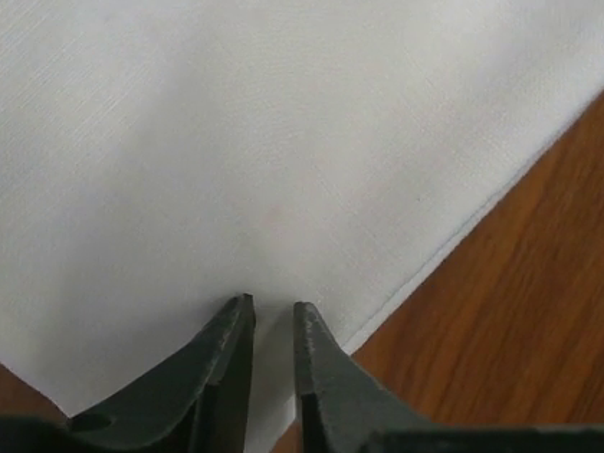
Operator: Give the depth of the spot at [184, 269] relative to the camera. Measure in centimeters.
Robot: 14.4 cm
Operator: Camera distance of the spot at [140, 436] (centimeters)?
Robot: 6.5 cm
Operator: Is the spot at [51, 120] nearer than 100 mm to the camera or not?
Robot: No
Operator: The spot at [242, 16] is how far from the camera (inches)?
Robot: 5.2 in
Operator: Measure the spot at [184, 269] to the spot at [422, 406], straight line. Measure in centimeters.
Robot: 8.9 cm
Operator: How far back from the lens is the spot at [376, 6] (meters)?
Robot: 0.137 m
